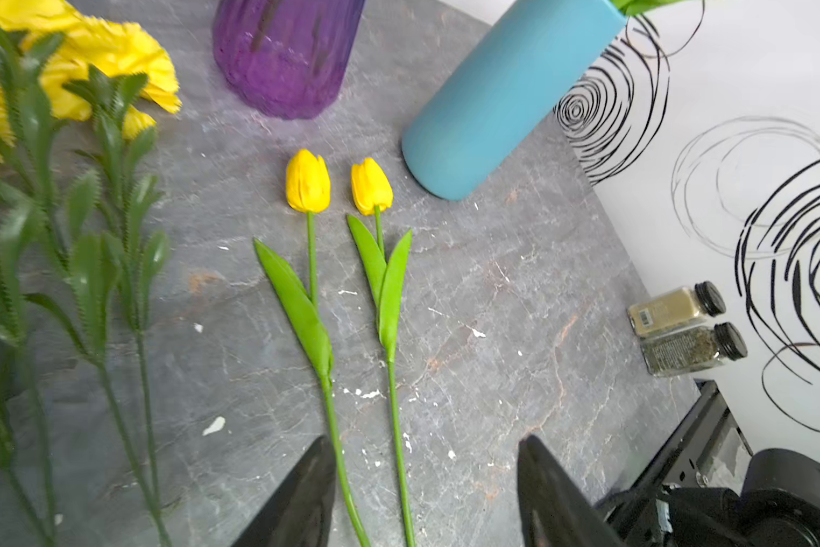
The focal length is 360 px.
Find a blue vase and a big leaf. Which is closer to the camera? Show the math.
Blue vase: pixel (534, 53), depth ≈ 28.0 cm
Big leaf: pixel (301, 311), depth ≈ 24.8 cm
Depths: 24.8 < 28.0
Answer: big leaf
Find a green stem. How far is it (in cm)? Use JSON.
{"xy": [326, 383], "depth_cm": 23.9}
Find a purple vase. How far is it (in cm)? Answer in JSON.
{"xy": [287, 19], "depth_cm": 25.8}
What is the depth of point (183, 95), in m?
0.279
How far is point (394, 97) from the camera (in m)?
0.434
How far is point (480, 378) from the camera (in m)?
0.326
